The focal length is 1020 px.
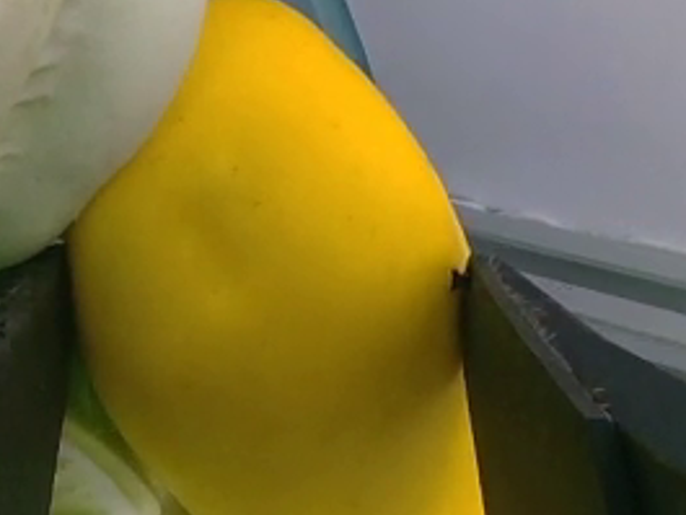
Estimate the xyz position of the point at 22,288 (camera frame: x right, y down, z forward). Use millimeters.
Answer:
(-40, 4, 125)

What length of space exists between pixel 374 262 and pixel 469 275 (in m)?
0.016

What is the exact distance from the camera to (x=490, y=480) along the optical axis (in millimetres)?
140

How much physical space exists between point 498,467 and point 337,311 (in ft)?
0.094

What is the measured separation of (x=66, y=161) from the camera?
125 millimetres

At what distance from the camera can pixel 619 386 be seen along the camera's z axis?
9.9 centimetres

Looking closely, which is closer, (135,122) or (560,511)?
(560,511)

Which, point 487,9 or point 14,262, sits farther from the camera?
point 487,9

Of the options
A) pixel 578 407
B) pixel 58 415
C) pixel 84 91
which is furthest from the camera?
pixel 58 415

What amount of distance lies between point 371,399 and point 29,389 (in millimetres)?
45

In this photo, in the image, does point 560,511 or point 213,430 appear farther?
point 213,430

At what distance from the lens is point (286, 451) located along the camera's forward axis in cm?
14.0

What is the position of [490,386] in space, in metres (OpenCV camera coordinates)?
(0.019, 0.017, 0.137)

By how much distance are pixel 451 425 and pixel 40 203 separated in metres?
0.066

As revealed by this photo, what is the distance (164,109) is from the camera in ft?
0.431

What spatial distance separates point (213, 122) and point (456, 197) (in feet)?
0.657

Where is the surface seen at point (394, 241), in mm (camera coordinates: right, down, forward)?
(7, -2, 138)

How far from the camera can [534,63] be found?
26.6 cm

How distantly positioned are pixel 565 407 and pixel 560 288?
193 mm

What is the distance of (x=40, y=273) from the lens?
5.25 inches

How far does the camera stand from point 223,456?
5.49 inches

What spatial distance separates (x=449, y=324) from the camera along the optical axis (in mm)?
146

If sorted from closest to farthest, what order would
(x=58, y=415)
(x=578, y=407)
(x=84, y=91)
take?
(x=578, y=407) < (x=84, y=91) < (x=58, y=415)
